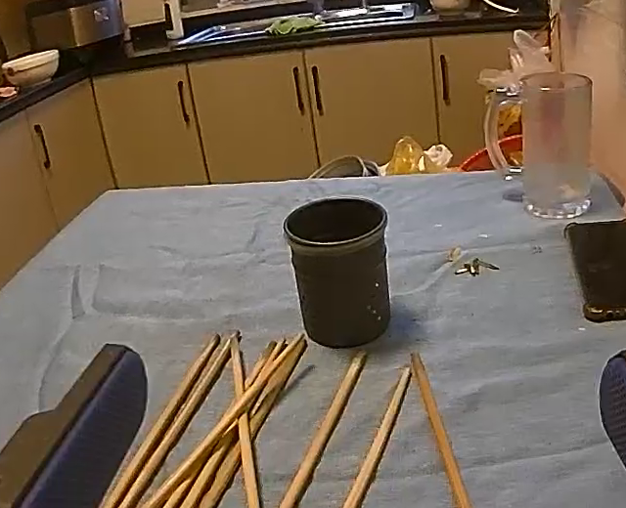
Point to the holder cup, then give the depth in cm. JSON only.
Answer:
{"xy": [337, 272], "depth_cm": 45.4}

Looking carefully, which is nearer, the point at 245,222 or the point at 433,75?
the point at 245,222

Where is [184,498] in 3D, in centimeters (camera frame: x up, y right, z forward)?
(-15.9, -8.4, 36.1)

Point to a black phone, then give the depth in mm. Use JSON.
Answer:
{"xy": [616, 270], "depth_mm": 504}

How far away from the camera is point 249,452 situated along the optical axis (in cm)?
38.1

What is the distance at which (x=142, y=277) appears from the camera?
63.1cm

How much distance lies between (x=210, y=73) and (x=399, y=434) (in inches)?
60.06

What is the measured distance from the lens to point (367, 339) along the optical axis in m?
0.488

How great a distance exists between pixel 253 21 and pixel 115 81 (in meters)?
0.573

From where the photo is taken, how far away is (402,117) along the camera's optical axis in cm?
168.5

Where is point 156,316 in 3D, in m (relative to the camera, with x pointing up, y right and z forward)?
(-0.061, -0.150, 0.563)

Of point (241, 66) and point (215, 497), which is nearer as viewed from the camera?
point (215, 497)

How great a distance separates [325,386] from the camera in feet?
1.472

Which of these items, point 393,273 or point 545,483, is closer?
point 545,483

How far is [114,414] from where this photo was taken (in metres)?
0.109

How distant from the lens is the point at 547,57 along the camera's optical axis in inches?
51.65

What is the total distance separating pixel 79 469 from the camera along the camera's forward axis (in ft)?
0.308

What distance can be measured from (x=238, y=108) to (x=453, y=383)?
1471mm

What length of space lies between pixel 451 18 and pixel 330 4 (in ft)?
1.956

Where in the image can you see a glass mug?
(551, 145)
